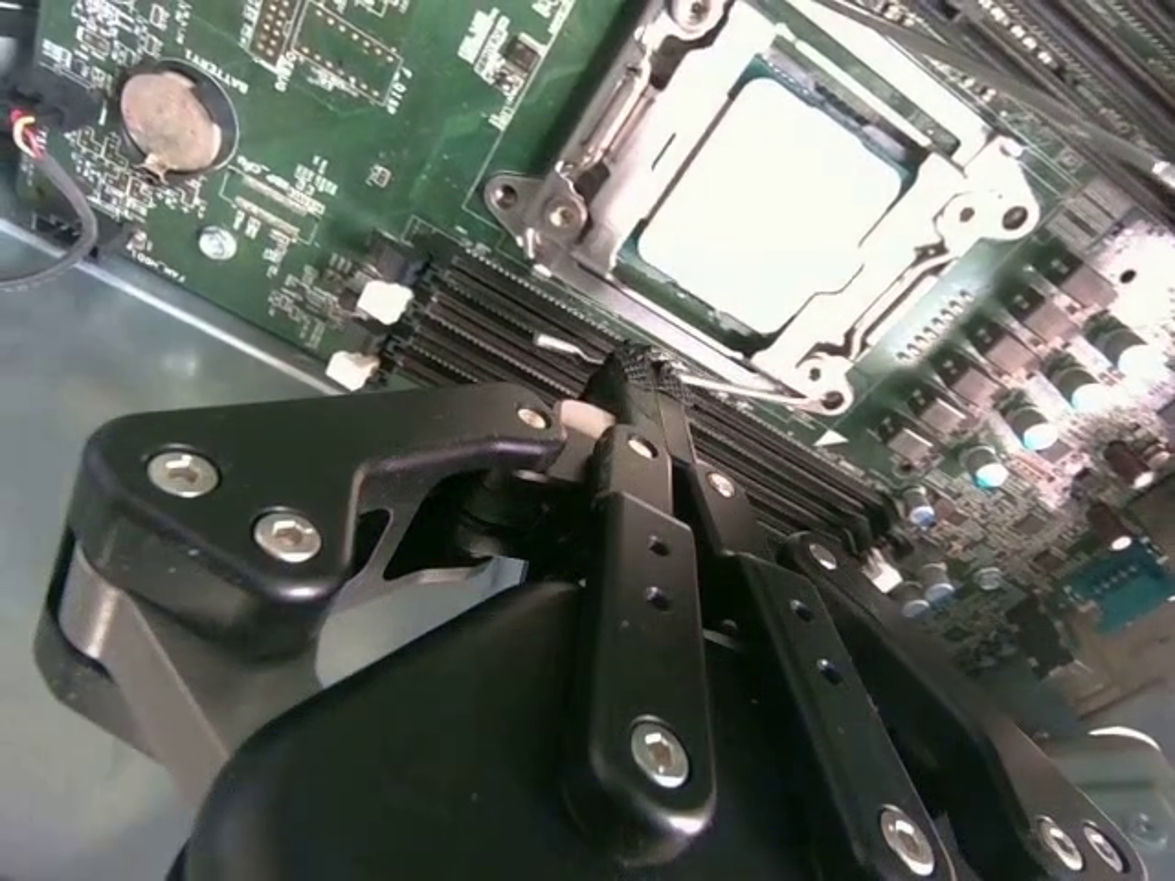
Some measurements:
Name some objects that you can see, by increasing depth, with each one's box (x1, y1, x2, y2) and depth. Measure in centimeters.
green motherboard: [39, 0, 1175, 666], 15.1 cm
silver cylindrical capacitor: [1094, 321, 1166, 376], 16.4 cm
silver cylindrical capacitor: [1048, 363, 1109, 413], 16.9 cm
black memory slot: [389, 257, 892, 551], 17.3 cm
silver cylindrical capacitor: [1004, 404, 1059, 452], 17.7 cm
silver cylindrical capacitor: [960, 446, 1010, 490], 18.3 cm
silver cylindrical capacitor: [1140, 439, 1171, 472], 18.4 cm
silver cylindrical capacitor: [901, 486, 936, 529], 19.2 cm
silver cylindrical capacitor: [920, 562, 957, 604], 20.9 cm
silver cylindrical capacitor: [889, 582, 931, 619], 21.4 cm
silver cylindrical capacitor: [973, 567, 1004, 593], 21.4 cm

